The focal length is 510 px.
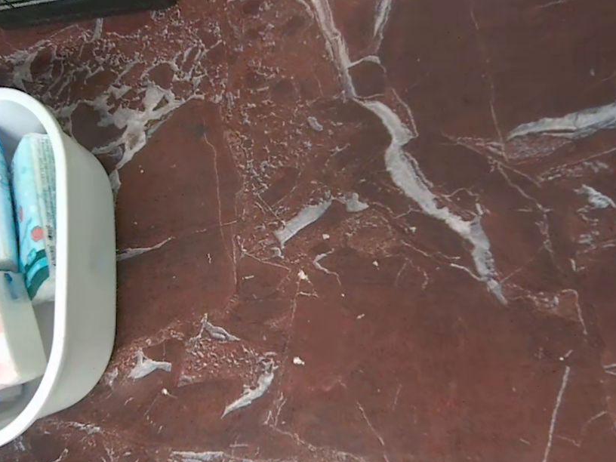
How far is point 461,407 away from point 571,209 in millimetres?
98

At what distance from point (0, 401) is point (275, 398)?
149 millimetres

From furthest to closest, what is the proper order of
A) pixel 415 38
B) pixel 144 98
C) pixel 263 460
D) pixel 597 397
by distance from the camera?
pixel 144 98, pixel 415 38, pixel 263 460, pixel 597 397

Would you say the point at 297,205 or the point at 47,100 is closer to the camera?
the point at 297,205

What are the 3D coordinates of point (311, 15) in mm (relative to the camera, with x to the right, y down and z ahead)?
(0, -113, 287)

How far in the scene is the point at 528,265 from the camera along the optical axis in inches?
9.69

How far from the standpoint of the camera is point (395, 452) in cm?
24.3

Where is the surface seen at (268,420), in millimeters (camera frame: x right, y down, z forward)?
(-21, 89, 256)

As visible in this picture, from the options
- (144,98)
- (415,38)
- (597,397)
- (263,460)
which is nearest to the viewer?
(597,397)

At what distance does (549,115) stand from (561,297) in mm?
80

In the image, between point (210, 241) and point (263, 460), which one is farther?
point (210, 241)

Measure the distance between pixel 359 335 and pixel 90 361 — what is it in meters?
0.135

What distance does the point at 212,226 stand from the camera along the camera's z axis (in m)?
0.279

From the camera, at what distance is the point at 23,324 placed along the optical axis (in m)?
0.244

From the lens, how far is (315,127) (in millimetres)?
276

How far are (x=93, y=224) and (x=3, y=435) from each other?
9.9 centimetres

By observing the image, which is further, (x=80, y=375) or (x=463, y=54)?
(x=463, y=54)

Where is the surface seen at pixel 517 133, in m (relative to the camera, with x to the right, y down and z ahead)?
(0.098, -0.043, 0.256)

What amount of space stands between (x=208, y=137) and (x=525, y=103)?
16.4 centimetres

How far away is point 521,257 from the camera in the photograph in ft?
0.812

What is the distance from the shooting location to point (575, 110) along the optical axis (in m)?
0.253

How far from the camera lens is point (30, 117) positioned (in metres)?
0.246

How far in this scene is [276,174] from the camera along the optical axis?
10.88 inches
